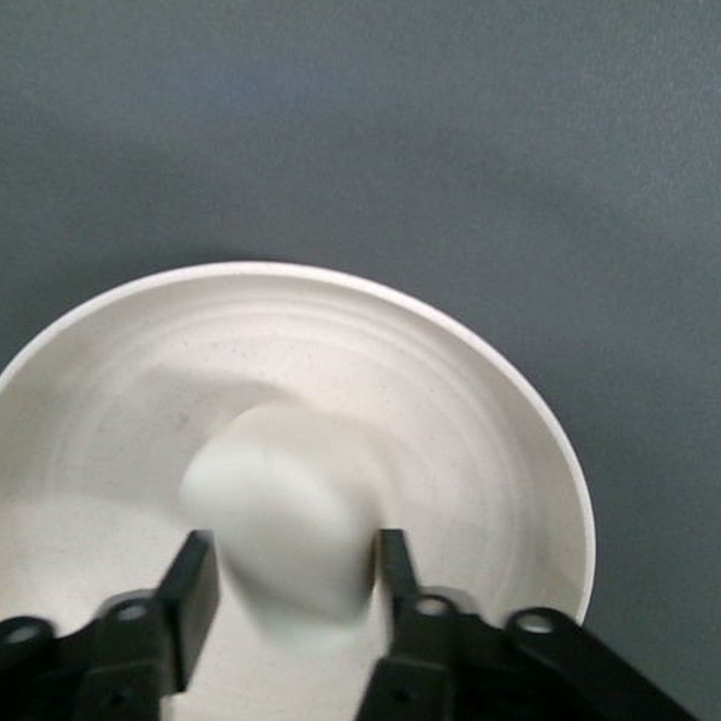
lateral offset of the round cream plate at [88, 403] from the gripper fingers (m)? 0.067m left
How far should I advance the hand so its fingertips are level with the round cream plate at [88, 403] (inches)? 0.8in
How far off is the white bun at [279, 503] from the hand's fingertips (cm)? 2.4cm
